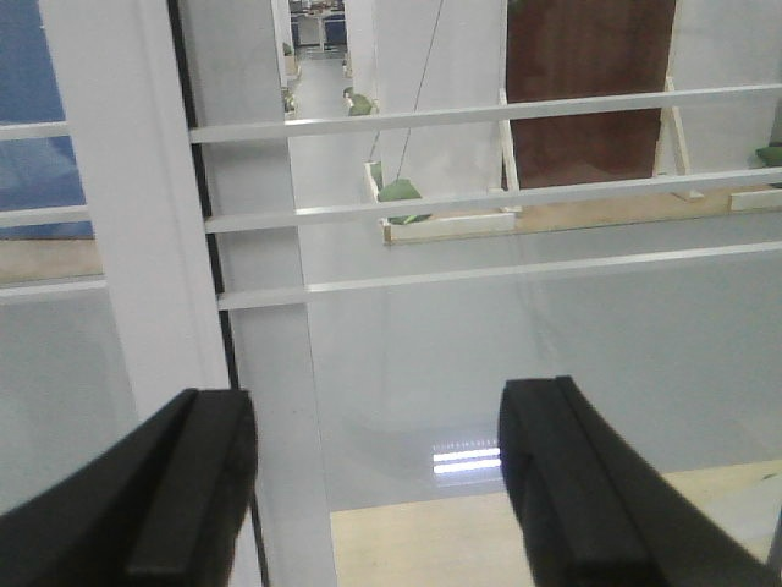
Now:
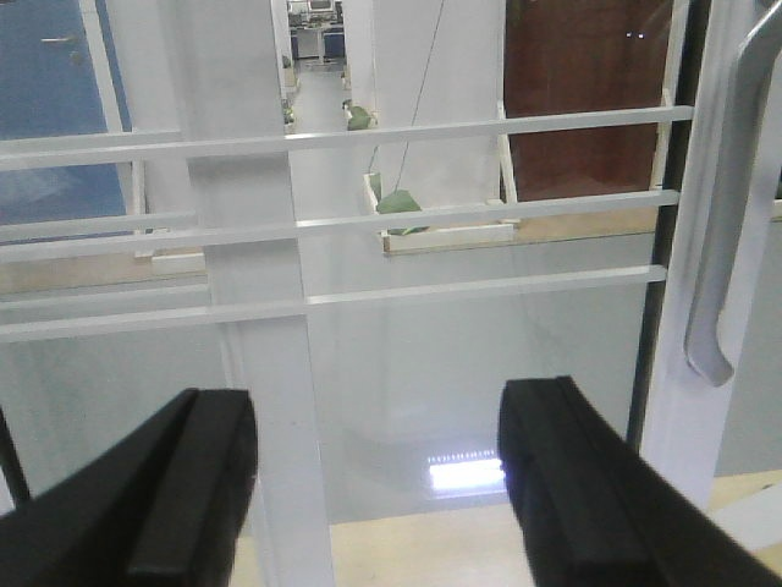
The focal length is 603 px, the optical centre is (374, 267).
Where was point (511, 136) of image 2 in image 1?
[512, 122]
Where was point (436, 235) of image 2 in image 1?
[437, 224]
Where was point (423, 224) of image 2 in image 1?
[424, 212]
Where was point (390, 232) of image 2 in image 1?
[391, 221]
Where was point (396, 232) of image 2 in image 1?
[397, 221]
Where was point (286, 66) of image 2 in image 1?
[287, 54]
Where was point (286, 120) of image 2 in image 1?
[287, 108]
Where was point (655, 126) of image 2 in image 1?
[658, 112]
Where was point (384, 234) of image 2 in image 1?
[385, 223]
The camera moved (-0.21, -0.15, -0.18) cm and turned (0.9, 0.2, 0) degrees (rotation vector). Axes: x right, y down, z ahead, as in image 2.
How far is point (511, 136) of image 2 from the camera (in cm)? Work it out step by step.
Match in image 1: (512, 122)
Lens distortion: small
Corrected for the turn = (512, 122) rotated by (-0.9, -0.2, 0) degrees = (509, 132)
Disparity in y = 132 - 136 = -4 px, too small to triangulate
Estimated depth: about 47.8 cm
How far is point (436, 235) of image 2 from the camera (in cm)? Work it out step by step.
Match in image 1: (437, 224)
Lens distortion: small
Corrected for the turn = (437, 224) rotated by (-0.9, -0.2, 0) degrees = (435, 234)
Disparity in x = 435 - 436 = -1 px, too small to triangulate
Estimated depth: about 49.6 cm
